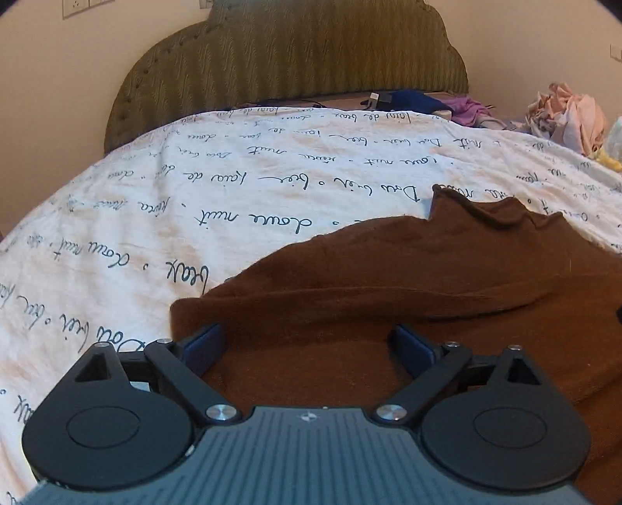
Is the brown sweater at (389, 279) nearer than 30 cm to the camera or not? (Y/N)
Y.
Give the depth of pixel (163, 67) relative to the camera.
61.5 cm.
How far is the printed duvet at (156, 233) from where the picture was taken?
19.8 cm.
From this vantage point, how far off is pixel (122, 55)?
53.5 cm.
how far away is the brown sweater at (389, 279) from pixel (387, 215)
8.1 cm.
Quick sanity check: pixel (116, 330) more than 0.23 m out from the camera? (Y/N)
N.
